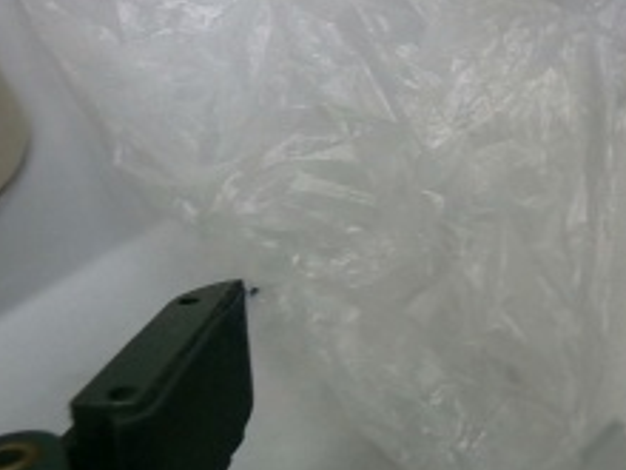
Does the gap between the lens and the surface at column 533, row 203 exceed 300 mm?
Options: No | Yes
No

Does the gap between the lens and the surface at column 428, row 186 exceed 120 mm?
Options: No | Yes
Yes

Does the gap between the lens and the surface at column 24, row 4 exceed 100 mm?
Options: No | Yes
Yes

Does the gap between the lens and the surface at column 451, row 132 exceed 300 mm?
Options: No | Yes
No

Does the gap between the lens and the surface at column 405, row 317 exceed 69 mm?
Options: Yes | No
Yes

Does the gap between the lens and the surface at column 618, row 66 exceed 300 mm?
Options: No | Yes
No

